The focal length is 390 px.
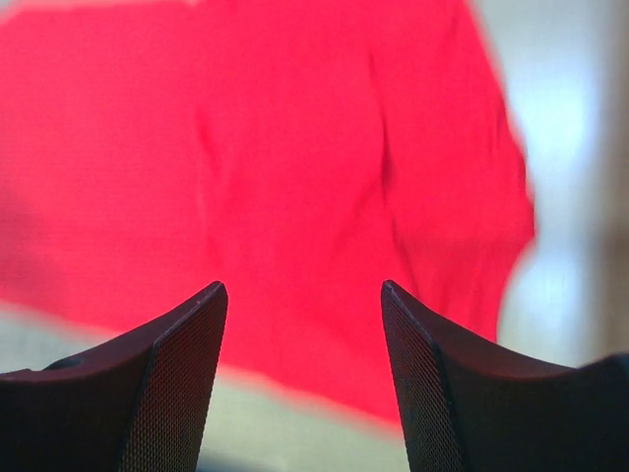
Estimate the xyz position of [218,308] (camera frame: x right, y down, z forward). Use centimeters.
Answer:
(-3.4, 2.6, 13.7)

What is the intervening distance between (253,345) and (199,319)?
0.263 meters

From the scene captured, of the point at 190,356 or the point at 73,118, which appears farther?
the point at 73,118

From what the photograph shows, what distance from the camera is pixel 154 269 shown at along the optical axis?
391 millimetres

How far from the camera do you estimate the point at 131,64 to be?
361mm

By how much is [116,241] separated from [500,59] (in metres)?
0.382

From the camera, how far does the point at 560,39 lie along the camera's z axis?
23.7 centimetres

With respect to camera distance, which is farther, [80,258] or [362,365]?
[80,258]

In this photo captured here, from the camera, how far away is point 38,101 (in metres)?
0.414

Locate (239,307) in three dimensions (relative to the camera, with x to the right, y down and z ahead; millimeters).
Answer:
(-70, 66, 362)

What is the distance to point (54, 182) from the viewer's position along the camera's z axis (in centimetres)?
42.4

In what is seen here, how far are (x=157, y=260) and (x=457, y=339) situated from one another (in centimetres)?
35.4

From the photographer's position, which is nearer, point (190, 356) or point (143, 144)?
point (190, 356)

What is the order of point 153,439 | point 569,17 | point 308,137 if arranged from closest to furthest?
point 153,439
point 569,17
point 308,137

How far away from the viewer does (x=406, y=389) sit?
110mm

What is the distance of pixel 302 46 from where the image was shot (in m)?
0.296

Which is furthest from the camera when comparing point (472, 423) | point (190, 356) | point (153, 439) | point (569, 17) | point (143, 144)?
point (143, 144)

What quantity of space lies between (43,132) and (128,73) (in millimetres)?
137

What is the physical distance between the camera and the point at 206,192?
0.351 metres

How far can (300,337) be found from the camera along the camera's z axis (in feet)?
1.127

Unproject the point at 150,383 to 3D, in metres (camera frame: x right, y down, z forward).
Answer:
(-0.035, 0.032, 0.084)

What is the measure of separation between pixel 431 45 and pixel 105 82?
0.305 meters
